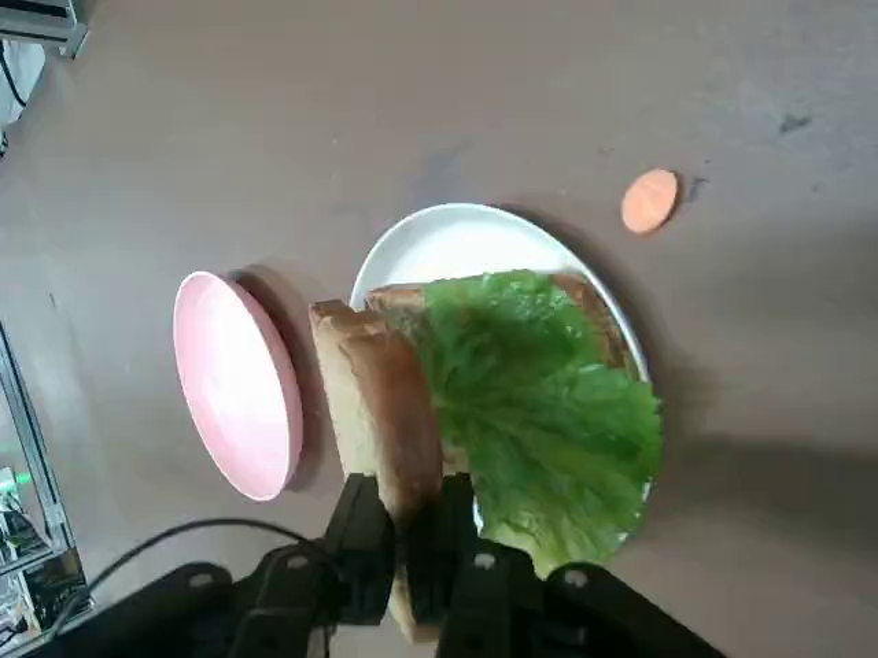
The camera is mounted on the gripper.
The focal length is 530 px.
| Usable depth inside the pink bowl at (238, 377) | 2.2 centimeters |
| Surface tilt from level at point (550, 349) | 22 deg |
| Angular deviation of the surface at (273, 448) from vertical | 78 deg |
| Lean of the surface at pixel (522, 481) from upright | 75 deg |
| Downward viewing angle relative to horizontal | 44 deg |
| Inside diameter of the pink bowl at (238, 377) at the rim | 19.0 centimeters |
